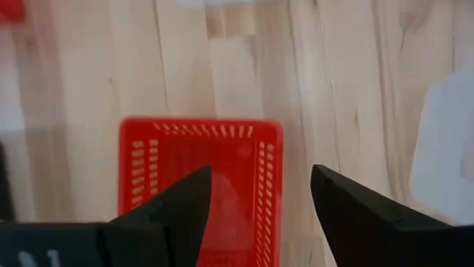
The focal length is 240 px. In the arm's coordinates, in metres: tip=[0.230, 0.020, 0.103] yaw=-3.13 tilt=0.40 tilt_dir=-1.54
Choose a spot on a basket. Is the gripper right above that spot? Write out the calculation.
Basket: at (233, 182)
Where the gripper would land: (251, 160)
Gap right in the image ~ -0.016 m
Gap up in the image ~ -0.020 m
Image right, in the arm's axes = (cos(yaw), sin(yaw)) = (cos(-3.13), sin(-3.13)) = (-1.000, -0.012)
Image up, in the arm's axes = (-sin(yaw), cos(yaw)) = (0.012, -1.000)
Move = gap right * image right + gap up * image up = -0.016 * (-1.000, -0.012) + (-0.020) * (0.012, -1.000) = (0.016, 0.020) m
New position = tip + move = (0.230, 0.020) + (0.016, 0.020) = (0.246, 0.040) m
Distance to move = sqrt(0.016**2 + 0.020**2) = 0.026 m
Lined up (within 0.02 m)? 0.026 >= 0.02, so no
